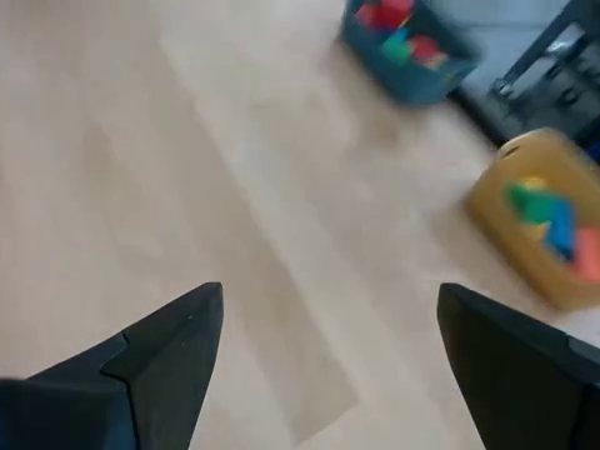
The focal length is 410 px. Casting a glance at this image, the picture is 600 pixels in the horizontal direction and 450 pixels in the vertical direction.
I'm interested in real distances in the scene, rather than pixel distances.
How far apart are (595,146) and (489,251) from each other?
2084 mm

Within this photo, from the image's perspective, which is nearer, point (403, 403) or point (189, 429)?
point (189, 429)

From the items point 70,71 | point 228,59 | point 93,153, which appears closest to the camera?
point 93,153

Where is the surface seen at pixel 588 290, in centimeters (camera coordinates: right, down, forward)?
(22.2, 5.1, 31.3)

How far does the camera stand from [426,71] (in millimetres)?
388

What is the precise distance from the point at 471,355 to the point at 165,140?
0.883 feet

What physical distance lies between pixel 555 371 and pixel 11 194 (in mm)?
278

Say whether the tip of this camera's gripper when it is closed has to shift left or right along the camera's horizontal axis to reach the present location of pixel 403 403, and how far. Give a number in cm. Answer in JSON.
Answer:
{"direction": "right", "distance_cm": 5.5}

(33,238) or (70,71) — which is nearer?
(33,238)

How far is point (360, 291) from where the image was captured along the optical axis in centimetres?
28.7

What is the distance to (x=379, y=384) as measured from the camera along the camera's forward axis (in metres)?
0.25

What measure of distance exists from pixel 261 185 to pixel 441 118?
0.25m

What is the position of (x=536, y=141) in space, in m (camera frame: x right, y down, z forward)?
(0.221, -0.077, 0.380)

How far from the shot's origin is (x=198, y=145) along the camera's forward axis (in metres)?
0.31

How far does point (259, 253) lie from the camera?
0.904ft

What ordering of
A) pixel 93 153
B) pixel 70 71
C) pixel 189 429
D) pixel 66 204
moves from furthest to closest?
pixel 70 71 → pixel 93 153 → pixel 66 204 → pixel 189 429

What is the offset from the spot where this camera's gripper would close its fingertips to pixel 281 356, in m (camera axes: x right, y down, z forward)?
(-0.020, 0.060, 0.132)

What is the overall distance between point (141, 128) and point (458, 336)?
0.28m

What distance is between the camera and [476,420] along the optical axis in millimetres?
89

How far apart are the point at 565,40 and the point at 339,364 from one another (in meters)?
2.90

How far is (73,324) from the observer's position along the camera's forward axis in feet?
0.69

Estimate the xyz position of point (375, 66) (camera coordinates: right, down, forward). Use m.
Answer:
(0.079, -0.166, 0.429)

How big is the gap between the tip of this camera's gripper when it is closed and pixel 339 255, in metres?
0.19

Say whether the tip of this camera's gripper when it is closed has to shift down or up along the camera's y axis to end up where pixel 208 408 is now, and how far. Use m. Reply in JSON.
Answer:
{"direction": "down", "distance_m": 0.078}

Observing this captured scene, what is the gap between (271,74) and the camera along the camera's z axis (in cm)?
39.1

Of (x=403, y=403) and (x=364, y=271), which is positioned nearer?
(x=403, y=403)

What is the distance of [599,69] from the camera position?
2.32 m
